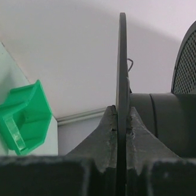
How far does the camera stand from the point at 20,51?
32.02 inches

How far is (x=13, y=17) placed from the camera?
2.326ft

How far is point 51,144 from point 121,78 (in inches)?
35.38

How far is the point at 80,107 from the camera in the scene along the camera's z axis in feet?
3.619

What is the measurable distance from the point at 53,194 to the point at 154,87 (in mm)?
1046

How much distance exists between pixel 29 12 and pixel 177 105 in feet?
2.050

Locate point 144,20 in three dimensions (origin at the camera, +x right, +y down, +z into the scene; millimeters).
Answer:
(144, -238, 759)

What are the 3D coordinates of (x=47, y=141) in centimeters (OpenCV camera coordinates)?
(-17.7, 15.4, 94.0)

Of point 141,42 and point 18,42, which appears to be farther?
point 141,42

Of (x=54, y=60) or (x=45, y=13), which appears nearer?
(x=45, y=13)

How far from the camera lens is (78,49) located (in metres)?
0.831

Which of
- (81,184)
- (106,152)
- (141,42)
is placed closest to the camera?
(81,184)

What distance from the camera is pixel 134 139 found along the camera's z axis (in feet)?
0.312

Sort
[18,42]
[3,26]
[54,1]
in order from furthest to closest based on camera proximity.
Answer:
[18,42], [3,26], [54,1]

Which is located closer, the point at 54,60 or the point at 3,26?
the point at 3,26

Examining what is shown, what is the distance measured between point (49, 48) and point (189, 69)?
668mm

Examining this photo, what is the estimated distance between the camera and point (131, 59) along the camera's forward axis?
0.896m

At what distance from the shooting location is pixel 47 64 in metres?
0.871

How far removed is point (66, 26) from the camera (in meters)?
0.750

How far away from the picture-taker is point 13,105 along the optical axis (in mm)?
627

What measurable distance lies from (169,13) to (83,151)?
0.747 metres

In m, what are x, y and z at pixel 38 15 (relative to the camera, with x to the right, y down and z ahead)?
(-0.164, -0.230, 0.711)

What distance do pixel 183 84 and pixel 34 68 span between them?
731 millimetres
